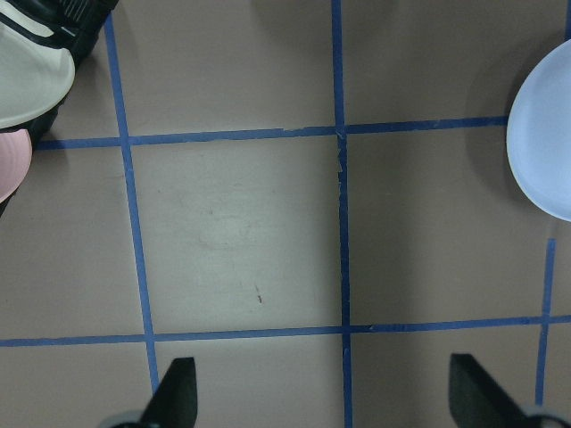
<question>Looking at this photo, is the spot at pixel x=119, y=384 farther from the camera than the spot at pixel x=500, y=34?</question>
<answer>yes</answer>
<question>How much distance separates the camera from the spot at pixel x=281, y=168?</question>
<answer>18.4in</answer>
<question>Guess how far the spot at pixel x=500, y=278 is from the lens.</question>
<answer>19.4in</answer>
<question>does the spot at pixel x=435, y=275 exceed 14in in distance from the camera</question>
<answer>yes</answer>
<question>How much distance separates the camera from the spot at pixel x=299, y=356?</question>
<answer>20.3in</answer>
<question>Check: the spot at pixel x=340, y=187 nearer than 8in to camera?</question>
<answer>no</answer>
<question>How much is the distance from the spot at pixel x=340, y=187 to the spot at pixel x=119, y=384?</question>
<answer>14.7in</answer>
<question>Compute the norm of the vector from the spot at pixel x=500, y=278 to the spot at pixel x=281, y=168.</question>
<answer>11.5in</answer>
